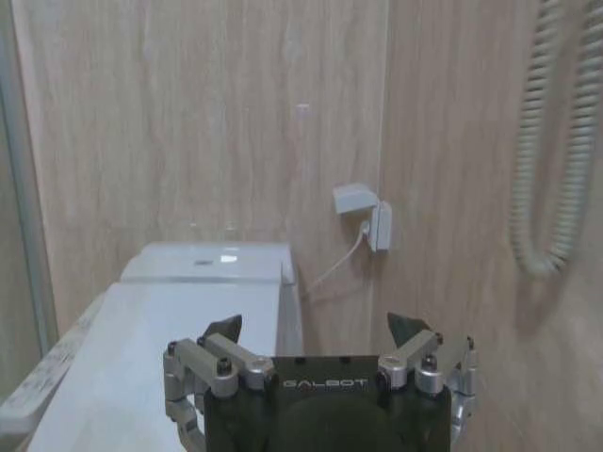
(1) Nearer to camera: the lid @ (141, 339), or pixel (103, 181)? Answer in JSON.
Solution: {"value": "lid @ (141, 339)"}
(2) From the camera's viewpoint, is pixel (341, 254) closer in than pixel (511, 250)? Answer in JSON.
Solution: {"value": false}
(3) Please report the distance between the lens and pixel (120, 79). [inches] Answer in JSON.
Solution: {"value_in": 35.6}
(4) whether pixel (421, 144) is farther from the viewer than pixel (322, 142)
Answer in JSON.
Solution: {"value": false}
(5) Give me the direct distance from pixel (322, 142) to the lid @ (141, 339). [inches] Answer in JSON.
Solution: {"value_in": 24.6}
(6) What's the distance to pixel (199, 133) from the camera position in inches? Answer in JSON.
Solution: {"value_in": 36.5}
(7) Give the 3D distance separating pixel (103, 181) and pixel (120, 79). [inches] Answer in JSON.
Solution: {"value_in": 9.4}
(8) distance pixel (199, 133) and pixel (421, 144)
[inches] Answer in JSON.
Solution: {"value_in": 25.0}
